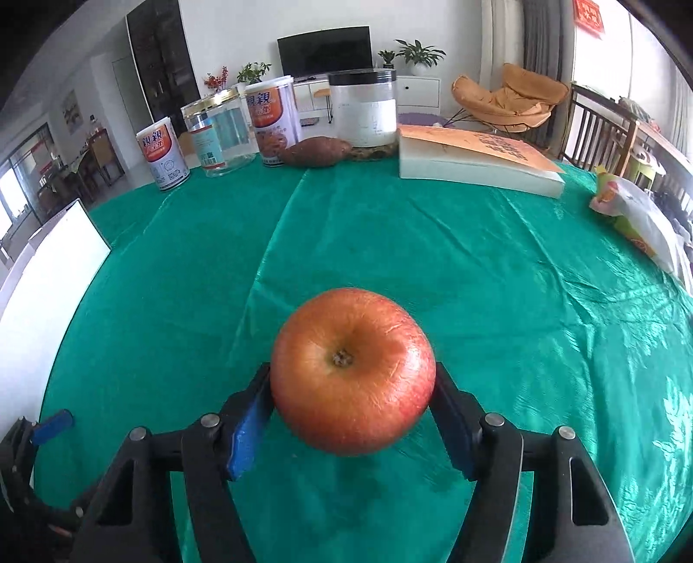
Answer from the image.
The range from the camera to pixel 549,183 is 23 centimeters.
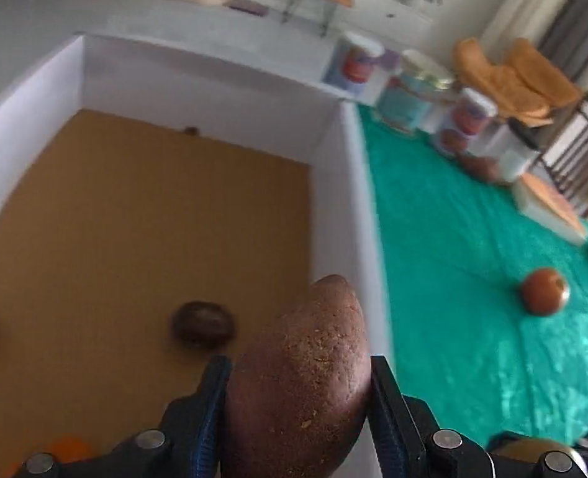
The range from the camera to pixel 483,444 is 30 centimeters.
